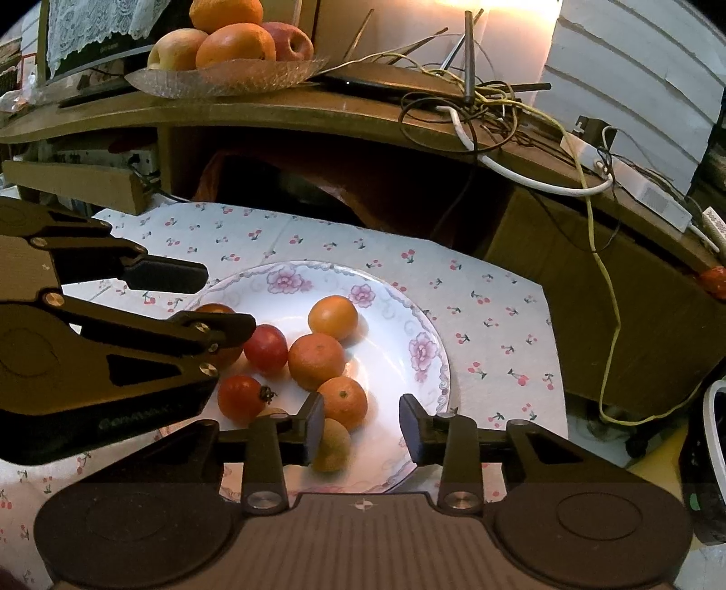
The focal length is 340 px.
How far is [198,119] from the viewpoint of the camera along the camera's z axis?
26.8 centimetres

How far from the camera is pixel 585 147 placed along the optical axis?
1.066 ft

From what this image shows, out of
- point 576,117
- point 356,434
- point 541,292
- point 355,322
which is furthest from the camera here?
point 576,117

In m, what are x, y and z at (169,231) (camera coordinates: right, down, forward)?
(-0.217, -0.097, 0.315)

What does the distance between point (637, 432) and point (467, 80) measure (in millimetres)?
698

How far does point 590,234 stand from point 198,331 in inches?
12.78

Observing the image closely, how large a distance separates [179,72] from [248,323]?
263 millimetres

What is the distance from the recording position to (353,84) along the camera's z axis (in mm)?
329

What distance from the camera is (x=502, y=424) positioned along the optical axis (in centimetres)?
21.2

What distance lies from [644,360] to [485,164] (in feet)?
1.094

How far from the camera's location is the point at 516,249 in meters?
0.318

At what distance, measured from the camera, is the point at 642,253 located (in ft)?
0.861

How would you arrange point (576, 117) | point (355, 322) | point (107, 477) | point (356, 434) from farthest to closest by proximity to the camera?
point (576, 117), point (355, 322), point (356, 434), point (107, 477)

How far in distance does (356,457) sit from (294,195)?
0.372 m

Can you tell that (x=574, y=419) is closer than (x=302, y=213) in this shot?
No

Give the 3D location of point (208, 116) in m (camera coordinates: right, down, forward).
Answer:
(-0.158, -0.204, 0.265)

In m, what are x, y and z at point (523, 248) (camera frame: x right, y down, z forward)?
(0.161, -0.073, 0.313)

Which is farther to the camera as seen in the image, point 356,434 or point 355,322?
point 355,322

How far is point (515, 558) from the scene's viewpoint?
0.039 metres

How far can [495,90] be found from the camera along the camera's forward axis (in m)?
0.363

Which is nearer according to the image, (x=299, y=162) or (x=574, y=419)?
(x=299, y=162)

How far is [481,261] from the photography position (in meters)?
0.328

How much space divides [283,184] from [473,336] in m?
0.339
